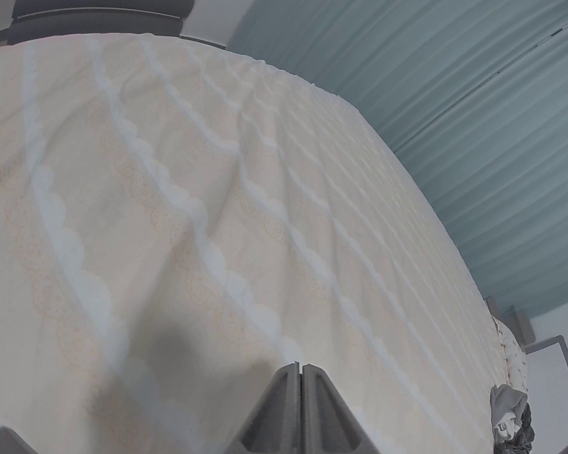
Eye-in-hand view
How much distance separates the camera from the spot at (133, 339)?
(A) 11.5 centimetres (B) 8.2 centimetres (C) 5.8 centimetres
(B) 8.2 centimetres
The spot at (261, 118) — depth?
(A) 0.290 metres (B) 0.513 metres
(A) 0.290 metres
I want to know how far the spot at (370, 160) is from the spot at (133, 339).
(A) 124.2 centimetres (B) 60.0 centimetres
(B) 60.0 centimetres
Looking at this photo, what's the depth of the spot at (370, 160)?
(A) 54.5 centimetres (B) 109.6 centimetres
(A) 54.5 centimetres
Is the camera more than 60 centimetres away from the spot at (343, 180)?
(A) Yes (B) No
(B) No
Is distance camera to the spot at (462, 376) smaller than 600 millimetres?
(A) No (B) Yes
(B) Yes
